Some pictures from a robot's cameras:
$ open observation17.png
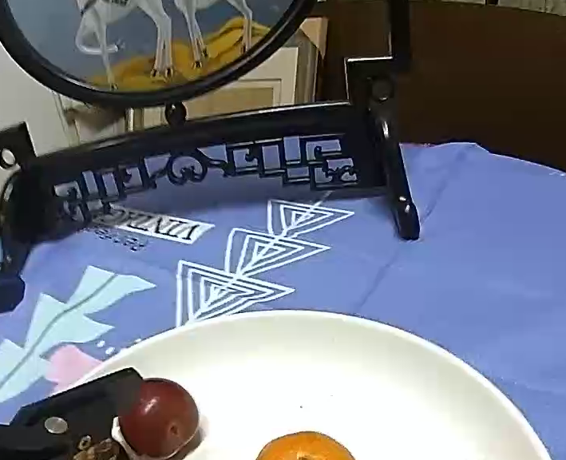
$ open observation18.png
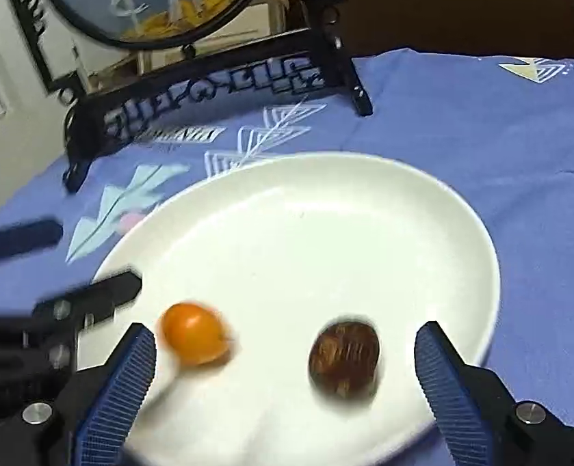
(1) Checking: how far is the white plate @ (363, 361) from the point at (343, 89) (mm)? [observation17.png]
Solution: 1010 mm
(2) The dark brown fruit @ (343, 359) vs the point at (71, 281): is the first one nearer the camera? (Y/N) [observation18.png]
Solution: Y
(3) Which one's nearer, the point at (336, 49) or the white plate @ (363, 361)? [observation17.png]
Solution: The white plate @ (363, 361)
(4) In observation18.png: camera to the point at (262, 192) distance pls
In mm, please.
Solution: 338 mm
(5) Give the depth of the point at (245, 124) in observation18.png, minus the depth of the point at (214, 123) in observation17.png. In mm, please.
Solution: 80 mm
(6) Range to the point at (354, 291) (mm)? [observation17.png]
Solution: 335 mm
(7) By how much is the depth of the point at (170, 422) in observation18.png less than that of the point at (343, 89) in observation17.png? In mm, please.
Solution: 956 mm
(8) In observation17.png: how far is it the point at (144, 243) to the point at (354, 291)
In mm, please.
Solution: 204 mm
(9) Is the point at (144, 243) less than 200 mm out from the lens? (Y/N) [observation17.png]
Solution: N
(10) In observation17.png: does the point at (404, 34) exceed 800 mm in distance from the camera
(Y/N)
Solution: N
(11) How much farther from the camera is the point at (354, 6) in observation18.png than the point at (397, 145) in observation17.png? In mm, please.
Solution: 658 mm
